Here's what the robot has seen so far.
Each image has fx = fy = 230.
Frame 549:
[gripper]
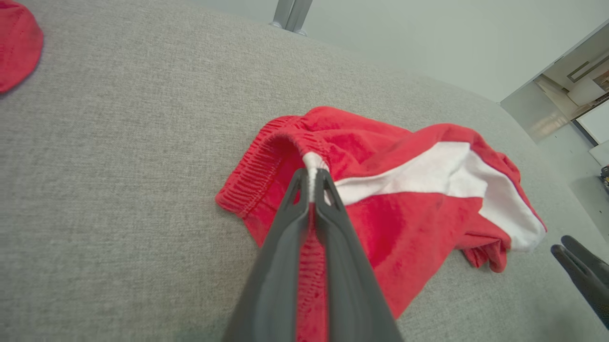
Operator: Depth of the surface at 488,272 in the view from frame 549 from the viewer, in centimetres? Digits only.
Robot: 19.8
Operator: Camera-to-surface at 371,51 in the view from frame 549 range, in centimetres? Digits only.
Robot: 68.3
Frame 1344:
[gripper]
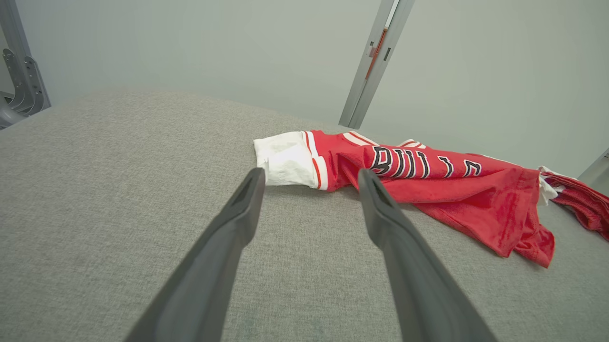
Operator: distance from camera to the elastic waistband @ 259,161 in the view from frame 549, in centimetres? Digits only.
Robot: 13.5
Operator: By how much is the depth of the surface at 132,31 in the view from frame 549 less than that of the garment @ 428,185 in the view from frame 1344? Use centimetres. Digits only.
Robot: 8.4
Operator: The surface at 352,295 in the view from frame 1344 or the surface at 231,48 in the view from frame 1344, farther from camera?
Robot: surface at 231,48 in the view from frame 1344
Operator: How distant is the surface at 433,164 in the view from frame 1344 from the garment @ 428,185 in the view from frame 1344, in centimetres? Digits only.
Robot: 2.6
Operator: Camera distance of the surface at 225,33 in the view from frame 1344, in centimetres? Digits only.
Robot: 62.9
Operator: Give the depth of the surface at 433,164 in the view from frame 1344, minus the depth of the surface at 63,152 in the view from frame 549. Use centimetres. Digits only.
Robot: 15.6
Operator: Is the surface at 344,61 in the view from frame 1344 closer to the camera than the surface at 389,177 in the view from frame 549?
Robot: no
